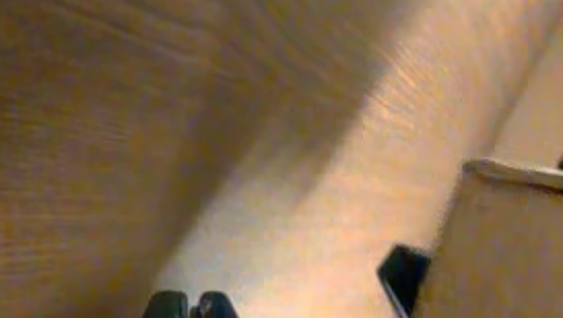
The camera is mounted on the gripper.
What's the depth of the surface at 48,298 in this frame? 171 mm.
What's the depth of the surface at 531,89 in this frame? 908 mm.
What's the depth of the surface at 95,11 in this frame? 134 mm.
What's the depth of the surface at 347,46 in this frame? 269 mm.
What's the depth of the surface at 363,279 in this frame? 527 mm.
What's the depth of the surface at 438,36 in this frame? 379 mm.
Estimate the distance between the camera and the surface at 108,143. 160 mm.
